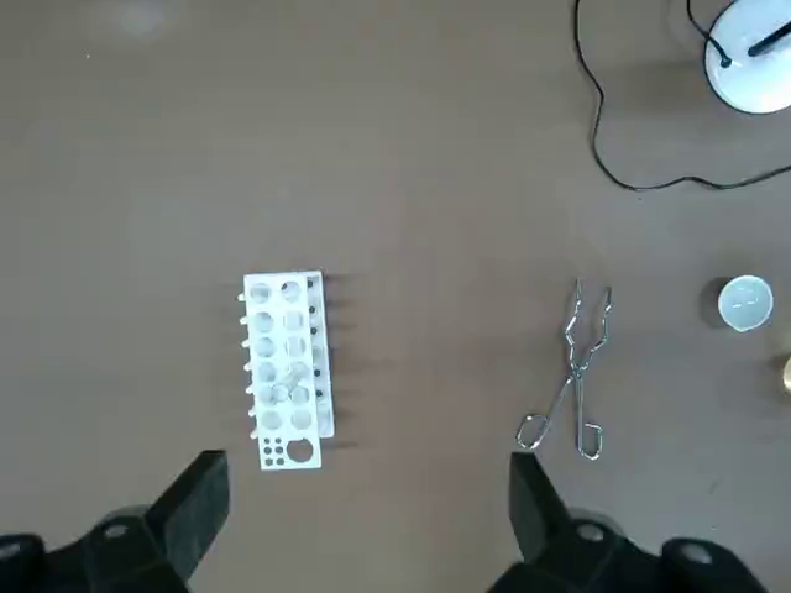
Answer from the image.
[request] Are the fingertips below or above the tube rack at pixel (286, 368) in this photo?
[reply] below
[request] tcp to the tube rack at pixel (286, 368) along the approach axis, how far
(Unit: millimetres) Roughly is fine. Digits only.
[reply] 369
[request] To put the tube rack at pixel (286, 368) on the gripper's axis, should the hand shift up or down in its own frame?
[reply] down
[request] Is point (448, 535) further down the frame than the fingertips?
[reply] yes
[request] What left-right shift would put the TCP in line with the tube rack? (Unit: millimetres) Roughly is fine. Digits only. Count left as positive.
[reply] +122
